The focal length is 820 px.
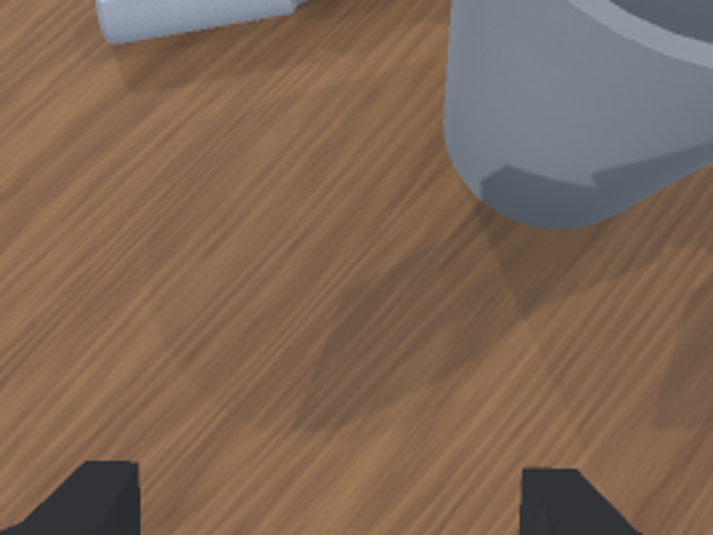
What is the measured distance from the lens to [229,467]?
0.15 meters

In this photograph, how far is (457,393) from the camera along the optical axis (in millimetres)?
162

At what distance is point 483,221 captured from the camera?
172 mm

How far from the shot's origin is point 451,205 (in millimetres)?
172

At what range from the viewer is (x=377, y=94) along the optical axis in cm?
17.9

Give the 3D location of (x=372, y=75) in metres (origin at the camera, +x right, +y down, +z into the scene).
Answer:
(0.003, -0.042, 0.180)

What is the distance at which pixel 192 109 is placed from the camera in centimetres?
17.5

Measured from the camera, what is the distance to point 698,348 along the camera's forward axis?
0.17 metres

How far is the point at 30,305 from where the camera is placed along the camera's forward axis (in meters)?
0.16

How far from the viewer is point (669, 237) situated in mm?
173
